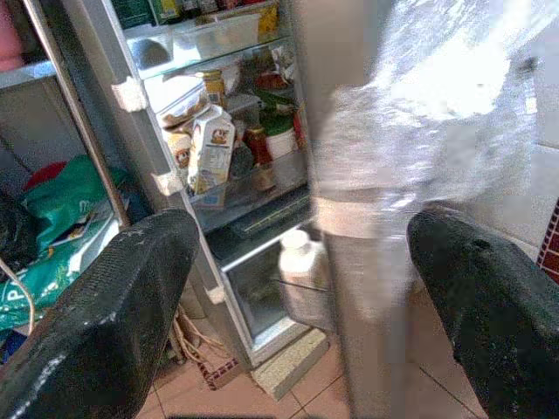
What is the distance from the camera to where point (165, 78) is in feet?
2.23

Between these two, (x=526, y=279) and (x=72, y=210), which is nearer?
(x=526, y=279)

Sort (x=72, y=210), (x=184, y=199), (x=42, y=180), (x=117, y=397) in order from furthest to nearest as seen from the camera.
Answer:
1. (x=42, y=180)
2. (x=72, y=210)
3. (x=184, y=199)
4. (x=117, y=397)

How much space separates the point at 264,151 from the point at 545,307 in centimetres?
78.7

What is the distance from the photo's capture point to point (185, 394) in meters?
0.93

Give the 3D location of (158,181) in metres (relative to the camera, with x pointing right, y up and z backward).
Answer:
(-0.200, 0.045, -0.573)

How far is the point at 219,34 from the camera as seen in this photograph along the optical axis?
0.66m

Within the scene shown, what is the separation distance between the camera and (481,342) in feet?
0.23

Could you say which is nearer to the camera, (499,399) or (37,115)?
(499,399)

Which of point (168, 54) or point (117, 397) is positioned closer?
point (117, 397)

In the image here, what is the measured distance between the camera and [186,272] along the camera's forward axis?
95 millimetres

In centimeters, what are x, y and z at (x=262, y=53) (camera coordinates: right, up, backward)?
(-5.1, 38.8, -88.8)

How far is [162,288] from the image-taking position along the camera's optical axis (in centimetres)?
7.6

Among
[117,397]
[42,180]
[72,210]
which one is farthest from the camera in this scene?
[42,180]

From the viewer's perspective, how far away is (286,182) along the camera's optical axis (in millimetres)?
884

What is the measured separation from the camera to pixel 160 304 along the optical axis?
76 mm

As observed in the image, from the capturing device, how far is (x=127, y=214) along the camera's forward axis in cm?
82.2

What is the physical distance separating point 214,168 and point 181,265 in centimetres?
68.8

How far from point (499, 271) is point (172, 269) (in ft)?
0.22

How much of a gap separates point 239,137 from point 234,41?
0.20 meters

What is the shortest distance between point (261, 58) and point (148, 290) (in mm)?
918

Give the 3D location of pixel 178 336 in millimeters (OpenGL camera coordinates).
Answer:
(-273, -334, -935)

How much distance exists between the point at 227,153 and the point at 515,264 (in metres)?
0.72
